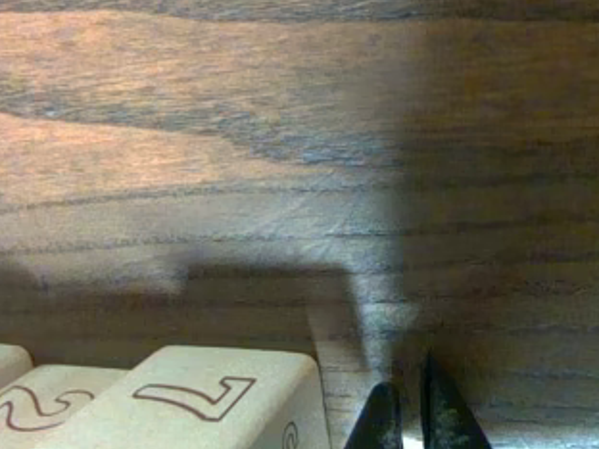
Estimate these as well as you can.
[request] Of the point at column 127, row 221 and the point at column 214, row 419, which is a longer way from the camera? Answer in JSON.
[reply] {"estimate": "point at column 127, row 221"}
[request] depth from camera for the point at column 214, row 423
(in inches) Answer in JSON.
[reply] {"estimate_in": 3.5}
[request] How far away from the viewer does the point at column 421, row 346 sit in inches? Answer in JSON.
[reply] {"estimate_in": 3.7}
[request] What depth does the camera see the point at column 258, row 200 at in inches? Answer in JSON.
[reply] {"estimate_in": 3.9}
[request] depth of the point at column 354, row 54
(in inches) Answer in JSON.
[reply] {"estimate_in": 3.4}
